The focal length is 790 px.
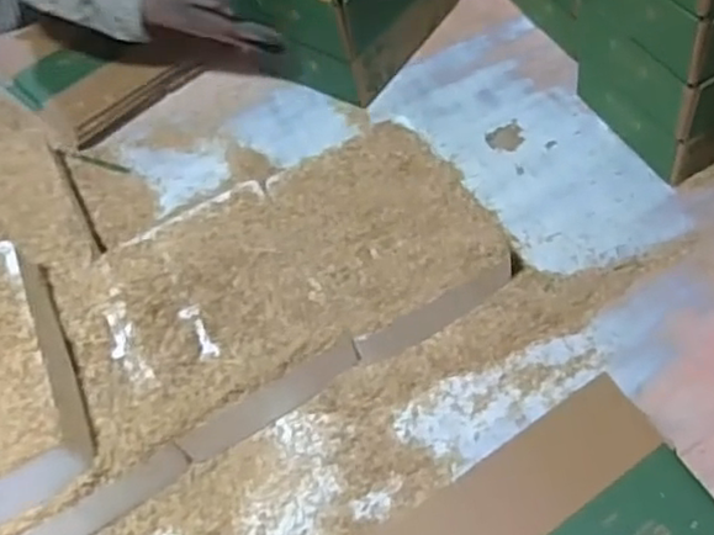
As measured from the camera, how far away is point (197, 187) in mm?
1029

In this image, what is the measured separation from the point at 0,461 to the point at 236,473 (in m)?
0.204

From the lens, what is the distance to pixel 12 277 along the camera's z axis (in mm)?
820

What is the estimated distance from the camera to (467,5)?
112.3cm

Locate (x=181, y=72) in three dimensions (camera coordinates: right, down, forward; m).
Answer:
(-0.239, -0.277, 1.128)

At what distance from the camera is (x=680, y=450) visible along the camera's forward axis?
0.742 meters

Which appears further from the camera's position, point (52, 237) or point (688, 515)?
point (52, 237)

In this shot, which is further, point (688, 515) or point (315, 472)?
point (315, 472)

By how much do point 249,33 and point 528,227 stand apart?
16.20 inches

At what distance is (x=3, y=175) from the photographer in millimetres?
992

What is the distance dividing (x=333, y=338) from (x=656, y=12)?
455 mm

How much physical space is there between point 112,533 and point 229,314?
0.220m

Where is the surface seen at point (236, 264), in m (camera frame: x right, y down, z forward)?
(-0.120, -0.007, 0.862)

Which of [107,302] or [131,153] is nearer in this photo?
[107,302]

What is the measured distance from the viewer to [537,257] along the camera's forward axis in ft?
2.892

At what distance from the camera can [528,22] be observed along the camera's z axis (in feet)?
3.523

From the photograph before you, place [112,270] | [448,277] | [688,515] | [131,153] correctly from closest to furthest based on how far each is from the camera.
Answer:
[688,515]
[448,277]
[112,270]
[131,153]

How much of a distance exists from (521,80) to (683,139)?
286mm

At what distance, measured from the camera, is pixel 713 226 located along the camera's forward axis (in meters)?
0.844

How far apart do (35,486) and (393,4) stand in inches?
26.57

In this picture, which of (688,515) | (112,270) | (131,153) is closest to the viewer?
(688,515)

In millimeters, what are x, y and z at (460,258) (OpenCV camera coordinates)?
(108, -11, 804)

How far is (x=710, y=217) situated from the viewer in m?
0.850
